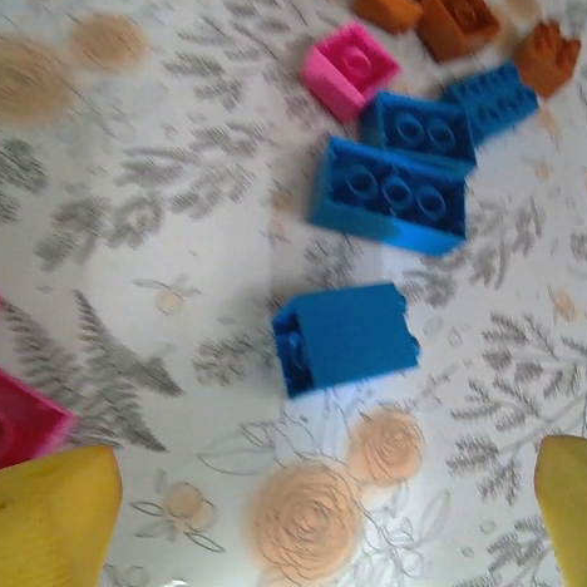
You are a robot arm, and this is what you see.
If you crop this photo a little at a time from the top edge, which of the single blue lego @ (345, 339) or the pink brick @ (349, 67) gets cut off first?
the pink brick
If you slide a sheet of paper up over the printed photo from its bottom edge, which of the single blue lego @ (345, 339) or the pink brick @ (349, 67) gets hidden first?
the single blue lego
